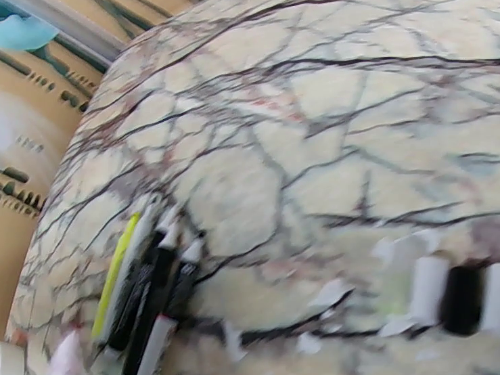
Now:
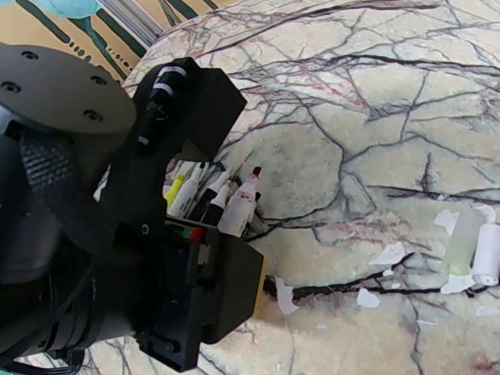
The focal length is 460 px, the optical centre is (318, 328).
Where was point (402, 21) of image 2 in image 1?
[342, 15]
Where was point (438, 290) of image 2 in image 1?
[377, 333]
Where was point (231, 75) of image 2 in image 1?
[180, 94]
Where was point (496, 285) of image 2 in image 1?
[438, 324]
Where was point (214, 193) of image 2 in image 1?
[165, 230]
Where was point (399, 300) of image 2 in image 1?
[339, 344]
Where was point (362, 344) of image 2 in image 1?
out of view
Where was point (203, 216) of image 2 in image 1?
[155, 259]
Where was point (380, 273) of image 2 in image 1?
[320, 314]
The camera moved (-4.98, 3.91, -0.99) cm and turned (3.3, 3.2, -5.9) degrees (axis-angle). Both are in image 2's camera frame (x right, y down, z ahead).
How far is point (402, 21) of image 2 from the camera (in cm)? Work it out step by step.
In image 1: (342, 15)
Lens distortion: too large to triangulate
Depth by eye ≈ 34.4 cm
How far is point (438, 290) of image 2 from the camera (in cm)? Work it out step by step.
In image 1: (377, 333)
Lens distortion: small
With the camera's turn undone = (377, 333) rotated by (-3.3, -3.2, 5.9) degrees = (349, 364)
Disparity in x = 349 − 438 = -89 px
Pixels from centre = 349 − 318 = 31 px
Depth = (focal length × move right − pixels from centre × move ahead) ÷ disparity = (460 × (-4.98) − 31 × (-0.99)) ÷ (-89) = (-2290.8 − (-30.69)) ÷ (-89) = -2260.11 ÷ (-89) = 25.4 cm
